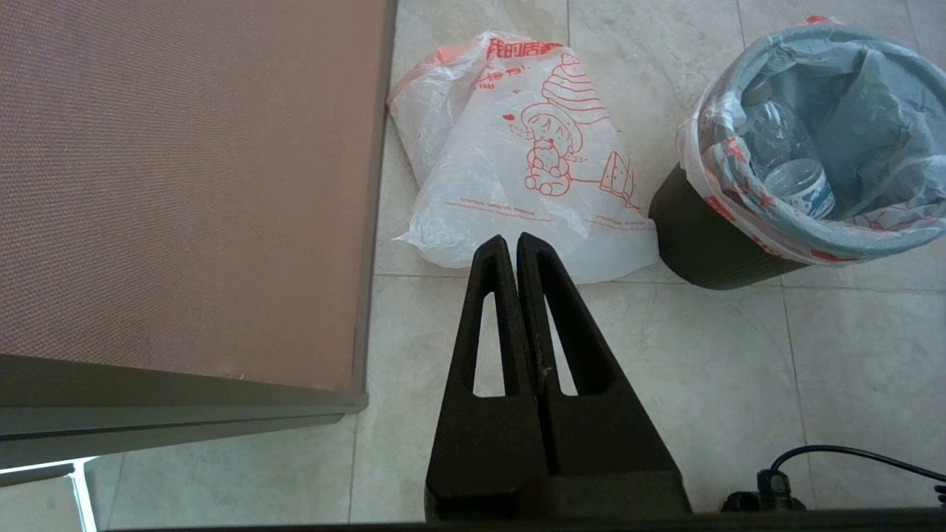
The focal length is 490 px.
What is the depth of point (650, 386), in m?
0.674
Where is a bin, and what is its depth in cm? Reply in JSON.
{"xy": [702, 243], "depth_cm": 60.5}
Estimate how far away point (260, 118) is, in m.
0.328
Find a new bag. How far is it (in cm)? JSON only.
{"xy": [518, 163], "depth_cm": 61.8}
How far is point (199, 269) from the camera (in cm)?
26.4
